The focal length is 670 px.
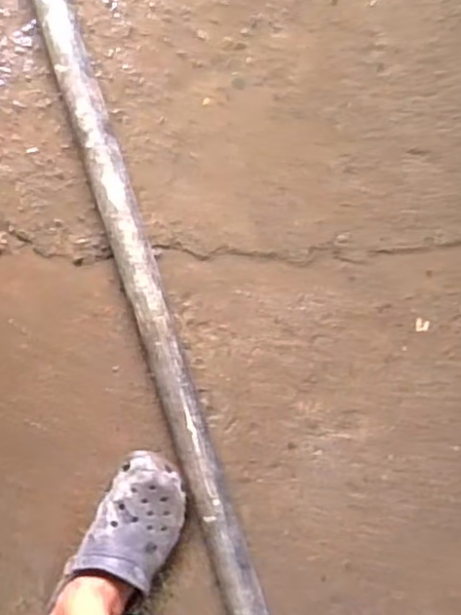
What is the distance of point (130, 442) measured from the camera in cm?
92.1

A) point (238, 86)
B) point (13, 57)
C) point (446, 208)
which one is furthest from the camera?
point (446, 208)

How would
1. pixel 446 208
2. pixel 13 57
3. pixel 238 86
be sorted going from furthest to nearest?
pixel 446 208 > pixel 238 86 > pixel 13 57

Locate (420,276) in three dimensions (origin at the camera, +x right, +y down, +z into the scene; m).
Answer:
(0.270, -0.048, 1.009)

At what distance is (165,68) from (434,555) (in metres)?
0.790

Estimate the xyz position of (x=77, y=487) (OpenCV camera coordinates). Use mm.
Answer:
(-207, 240, 922)

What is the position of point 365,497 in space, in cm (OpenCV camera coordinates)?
(18.7, 26.3, 102.3)

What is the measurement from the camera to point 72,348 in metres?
0.890

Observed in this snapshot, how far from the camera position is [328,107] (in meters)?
0.942

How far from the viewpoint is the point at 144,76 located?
2.834ft

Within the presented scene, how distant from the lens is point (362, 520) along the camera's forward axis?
1028 millimetres

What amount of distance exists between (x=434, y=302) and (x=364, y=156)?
0.234m

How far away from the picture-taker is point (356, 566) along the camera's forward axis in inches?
40.72

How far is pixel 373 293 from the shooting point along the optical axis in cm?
99.8

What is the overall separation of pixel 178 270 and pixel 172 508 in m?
0.307

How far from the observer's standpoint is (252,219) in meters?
0.942

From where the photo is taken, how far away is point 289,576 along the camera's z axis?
1.021 meters

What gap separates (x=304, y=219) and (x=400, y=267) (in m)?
0.157

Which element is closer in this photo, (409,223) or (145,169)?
(145,169)

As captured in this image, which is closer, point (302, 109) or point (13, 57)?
point (13, 57)

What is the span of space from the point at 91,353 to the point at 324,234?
0.366 meters

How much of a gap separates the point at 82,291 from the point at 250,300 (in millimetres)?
235

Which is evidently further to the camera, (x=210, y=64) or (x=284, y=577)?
(x=284, y=577)
